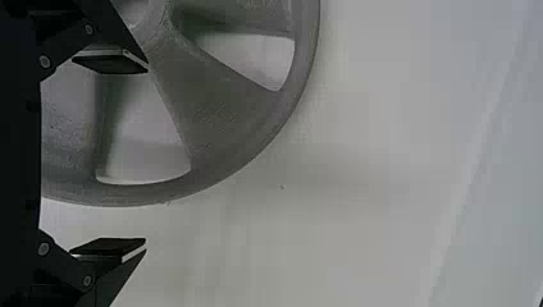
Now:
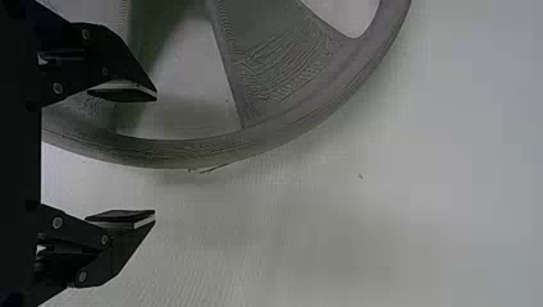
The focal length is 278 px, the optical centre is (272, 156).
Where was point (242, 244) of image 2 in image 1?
[198, 242]
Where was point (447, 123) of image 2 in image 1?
[345, 147]
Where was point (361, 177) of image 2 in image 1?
[282, 190]
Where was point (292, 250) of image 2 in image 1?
[234, 242]
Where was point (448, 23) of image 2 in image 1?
[349, 71]
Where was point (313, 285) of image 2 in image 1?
[249, 264]
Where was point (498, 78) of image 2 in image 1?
[384, 112]
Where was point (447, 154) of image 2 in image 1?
[344, 169]
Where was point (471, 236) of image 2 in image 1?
[358, 223]
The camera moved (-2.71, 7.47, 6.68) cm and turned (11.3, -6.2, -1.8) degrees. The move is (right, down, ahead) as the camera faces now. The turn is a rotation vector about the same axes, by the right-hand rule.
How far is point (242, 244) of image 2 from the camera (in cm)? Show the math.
In image 1: (198, 242)
Lens distortion: small
With the camera's turn undone = (198, 242) rotated by (-11.3, 6.2, 1.8) degrees = (221, 302)
Parallax in y = 302 − 244 = 58 px
Pixels from centre = 302 − 156 = 146 px
Depth = (focal length × move down − pixels from centre × move ahead) ÷ parallax = (278 × 7.47 − 146 × 6.68) ÷ 58 = (2076.66 − 975.28) ÷ 58 = 1101.38 ÷ 58 = 19.0 cm
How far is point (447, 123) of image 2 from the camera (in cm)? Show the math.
In image 1: (345, 147)
Lens distortion: small
With the camera's turn undone = (345, 147) rotated by (-11.3, 6.2, 1.8) degrees = (379, 206)
Parallax in y = 206 − 123 = 83 px
Pixels from centre = 206 − 156 = 50 px
Depth = (focal length × move down − pixels from centre × move ahead) ÷ parallax = (278 × 7.47 − 50 × 6.68) ÷ 83 = (2076.66 − 334) ÷ 83 = 1742.66 ÷ 83 = 21.0 cm
